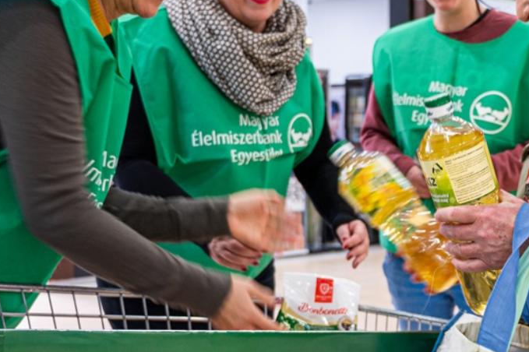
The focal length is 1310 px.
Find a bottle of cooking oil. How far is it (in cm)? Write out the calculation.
Position in the image: (459, 177)
Endpoints: (441, 93), (484, 310)
Span in pixels = √((484 − 441)² + (310 − 93)²) = 221 px
Actual span ≈ 27.6 cm
Distance from the camera = focal length × actual span / span in pixels = 1310 × 27.6 / 221 = 163.6 cm
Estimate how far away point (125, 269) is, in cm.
149.9
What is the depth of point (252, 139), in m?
2.20
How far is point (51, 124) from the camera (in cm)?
147.8
